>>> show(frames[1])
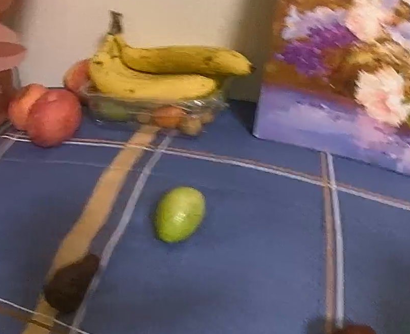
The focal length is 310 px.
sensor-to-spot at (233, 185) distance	31.6 centimetres
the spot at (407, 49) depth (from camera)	29.6 centimetres
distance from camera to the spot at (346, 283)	22.9 centimetres
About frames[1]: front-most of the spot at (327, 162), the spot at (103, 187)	the spot at (103, 187)
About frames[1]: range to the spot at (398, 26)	28.9 centimetres
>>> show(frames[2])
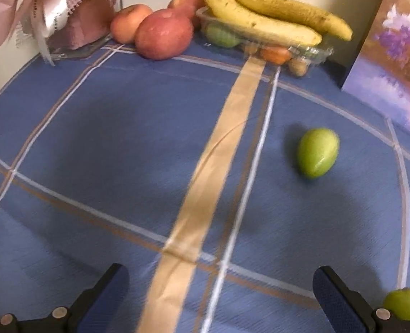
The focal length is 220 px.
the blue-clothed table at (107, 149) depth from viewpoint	18.7 centimetres
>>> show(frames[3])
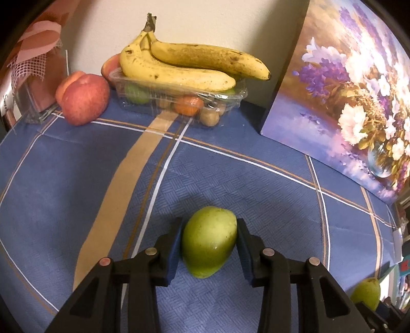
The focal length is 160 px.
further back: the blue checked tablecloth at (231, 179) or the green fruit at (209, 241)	the blue checked tablecloth
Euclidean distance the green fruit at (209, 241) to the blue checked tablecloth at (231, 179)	8.1 centimetres
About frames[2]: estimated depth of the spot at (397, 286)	13.2 centimetres
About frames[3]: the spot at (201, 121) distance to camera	19.1 centimetres
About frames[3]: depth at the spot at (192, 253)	8.8 centimetres
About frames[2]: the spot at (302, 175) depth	18.6 centimetres
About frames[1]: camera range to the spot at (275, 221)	28.0 centimetres
